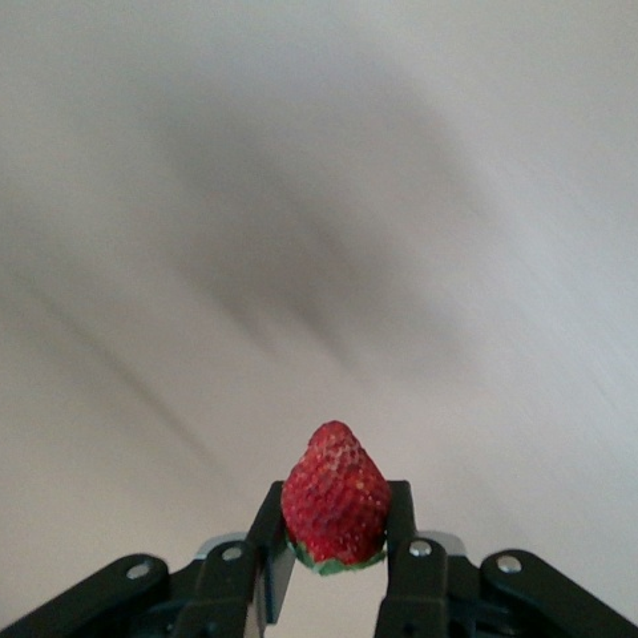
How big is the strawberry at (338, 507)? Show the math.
Real size ≈ 4.0 cm
Opposite edges: (321, 426), (351, 569)
Size in pixels = √((351 − 321)² + (569 − 426)²) = 146 px
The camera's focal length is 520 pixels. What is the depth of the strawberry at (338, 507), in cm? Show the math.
Distance from the camera = focal length × real size ÷ size in pixels = 520 × 4.0 ÷ 146 = 14.2 cm
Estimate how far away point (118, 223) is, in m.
0.250
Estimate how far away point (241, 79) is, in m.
0.231
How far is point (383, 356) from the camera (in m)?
0.252
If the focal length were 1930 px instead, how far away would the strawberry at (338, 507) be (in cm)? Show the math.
Distance from the camera = focal length × real size ÷ size in pixels = 1930 × 4.0 ÷ 146 = 52.9 cm
